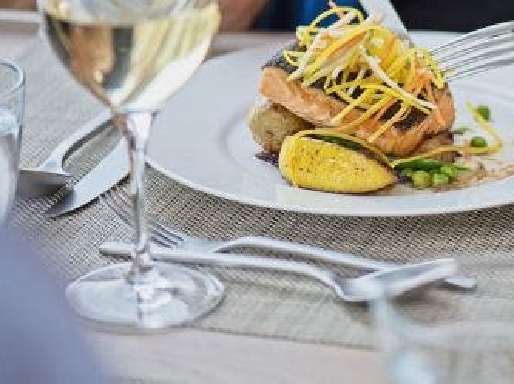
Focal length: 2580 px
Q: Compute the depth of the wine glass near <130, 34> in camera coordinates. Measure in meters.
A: 1.180 meters
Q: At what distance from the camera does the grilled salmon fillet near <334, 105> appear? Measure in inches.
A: 52.4 inches
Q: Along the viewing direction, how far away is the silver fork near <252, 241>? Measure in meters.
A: 1.253 meters
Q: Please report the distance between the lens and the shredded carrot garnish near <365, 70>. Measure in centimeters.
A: 134.4 centimeters
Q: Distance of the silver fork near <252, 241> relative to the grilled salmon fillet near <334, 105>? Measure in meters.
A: 0.107 meters
